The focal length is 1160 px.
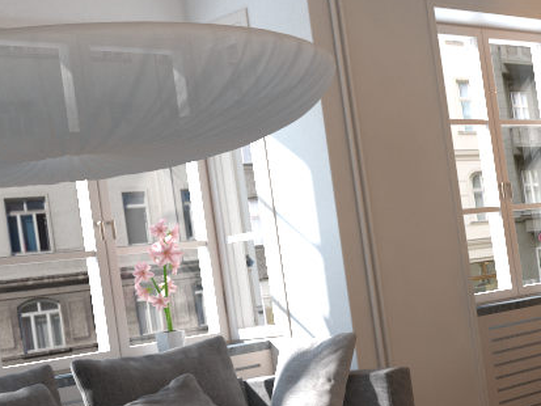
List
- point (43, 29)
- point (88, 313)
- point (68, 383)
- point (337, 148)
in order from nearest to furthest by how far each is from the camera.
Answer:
point (43, 29), point (68, 383), point (337, 148), point (88, 313)

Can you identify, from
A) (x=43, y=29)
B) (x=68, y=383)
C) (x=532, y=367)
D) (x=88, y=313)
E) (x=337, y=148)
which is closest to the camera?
(x=43, y=29)

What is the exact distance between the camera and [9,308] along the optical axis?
53.3 m

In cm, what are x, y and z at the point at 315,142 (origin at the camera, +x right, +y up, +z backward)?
(22, 30, -576)

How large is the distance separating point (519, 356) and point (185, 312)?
48.5 meters

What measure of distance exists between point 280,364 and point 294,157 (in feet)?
3.77

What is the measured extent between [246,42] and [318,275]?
10.7 ft

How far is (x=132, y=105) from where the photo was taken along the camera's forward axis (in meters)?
2.62

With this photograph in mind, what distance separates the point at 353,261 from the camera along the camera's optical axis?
224 inches

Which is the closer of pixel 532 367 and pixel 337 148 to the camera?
pixel 337 148

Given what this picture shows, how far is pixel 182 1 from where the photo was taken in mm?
6482

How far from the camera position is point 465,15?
666cm

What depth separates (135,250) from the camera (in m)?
6.05

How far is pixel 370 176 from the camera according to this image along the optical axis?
586cm

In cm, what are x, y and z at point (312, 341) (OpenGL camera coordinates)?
(19, -63, -524)

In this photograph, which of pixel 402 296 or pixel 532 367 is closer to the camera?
pixel 402 296

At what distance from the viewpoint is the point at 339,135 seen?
576 cm

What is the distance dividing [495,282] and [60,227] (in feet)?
65.2

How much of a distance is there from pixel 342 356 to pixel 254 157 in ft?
4.75

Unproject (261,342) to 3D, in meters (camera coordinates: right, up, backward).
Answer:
(-0.05, -0.73, -6.06)

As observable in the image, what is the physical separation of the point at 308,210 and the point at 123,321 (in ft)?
3.55

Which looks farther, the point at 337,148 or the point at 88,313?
the point at 88,313

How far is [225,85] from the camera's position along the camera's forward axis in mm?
2676
